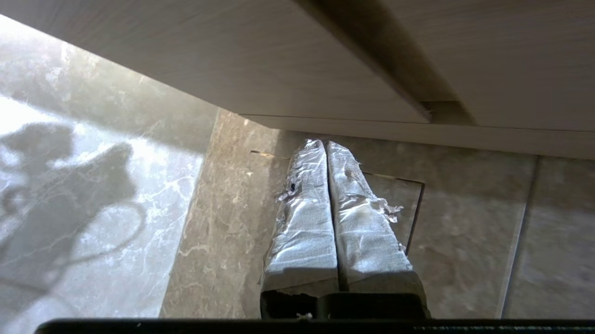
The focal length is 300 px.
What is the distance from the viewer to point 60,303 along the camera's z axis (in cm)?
44.4
